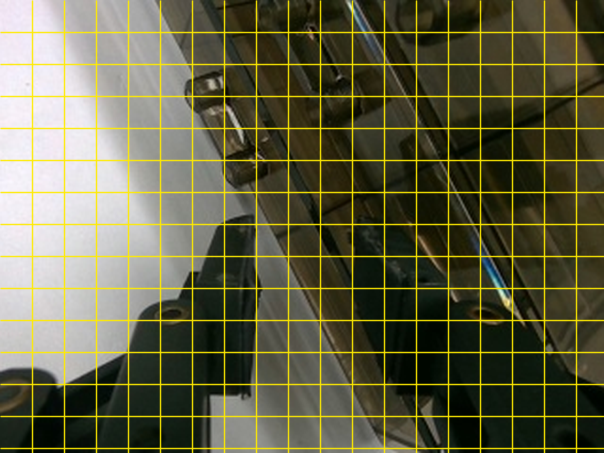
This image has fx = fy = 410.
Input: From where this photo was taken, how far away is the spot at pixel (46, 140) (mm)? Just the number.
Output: 114
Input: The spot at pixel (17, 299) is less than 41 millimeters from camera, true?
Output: Nope
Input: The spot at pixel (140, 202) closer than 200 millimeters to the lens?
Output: Yep
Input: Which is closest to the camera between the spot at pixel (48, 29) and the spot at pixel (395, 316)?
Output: spot at pixel (395, 316)
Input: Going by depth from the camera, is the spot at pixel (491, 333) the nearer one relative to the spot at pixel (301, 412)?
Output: Yep
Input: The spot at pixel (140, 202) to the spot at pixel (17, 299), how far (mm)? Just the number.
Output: 42
